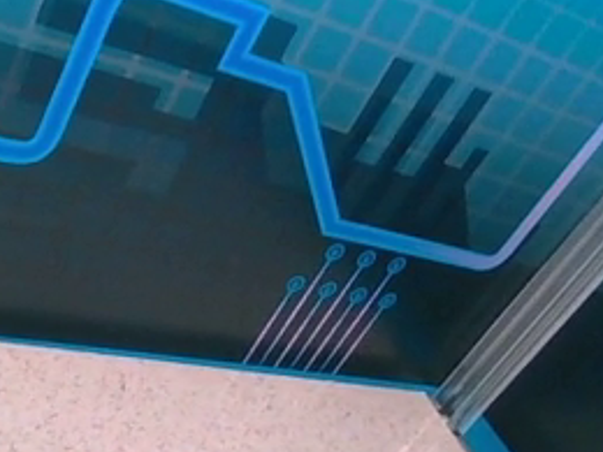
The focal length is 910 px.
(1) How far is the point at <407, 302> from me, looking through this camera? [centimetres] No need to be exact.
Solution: 88 centimetres
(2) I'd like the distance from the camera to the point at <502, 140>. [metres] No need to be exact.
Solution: 0.80 metres
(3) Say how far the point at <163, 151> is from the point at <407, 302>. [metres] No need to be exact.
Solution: 0.33 metres
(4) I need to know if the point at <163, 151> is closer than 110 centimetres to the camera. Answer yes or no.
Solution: Yes
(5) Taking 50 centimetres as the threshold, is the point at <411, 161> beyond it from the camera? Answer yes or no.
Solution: Yes
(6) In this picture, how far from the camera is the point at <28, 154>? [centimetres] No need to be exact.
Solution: 60 centimetres
